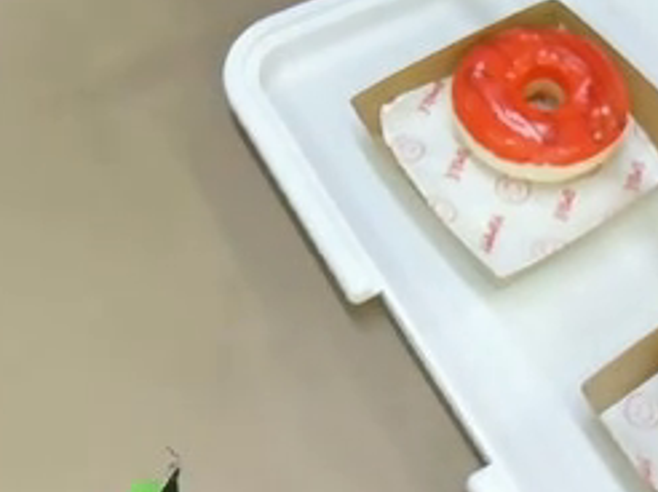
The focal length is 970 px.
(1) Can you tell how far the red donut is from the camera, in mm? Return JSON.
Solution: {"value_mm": 499}
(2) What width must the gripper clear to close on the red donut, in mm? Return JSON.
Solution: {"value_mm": 91}
